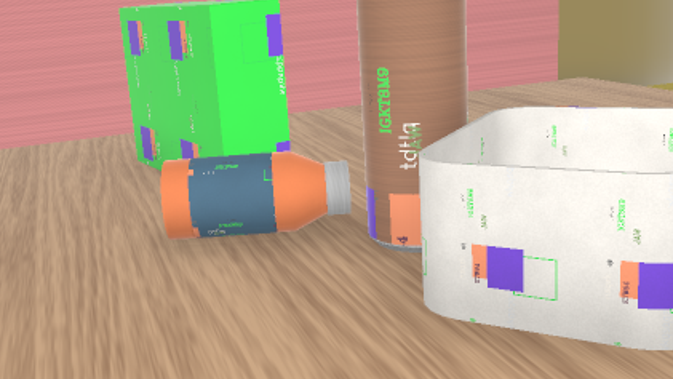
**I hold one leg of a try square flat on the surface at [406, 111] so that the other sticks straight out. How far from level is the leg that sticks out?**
0 degrees

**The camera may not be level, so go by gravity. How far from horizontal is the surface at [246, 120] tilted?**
90 degrees

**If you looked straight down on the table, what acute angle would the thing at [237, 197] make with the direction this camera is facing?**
88 degrees

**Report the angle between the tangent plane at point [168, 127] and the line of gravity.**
0 degrees

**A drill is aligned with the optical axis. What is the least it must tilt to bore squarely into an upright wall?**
15 degrees

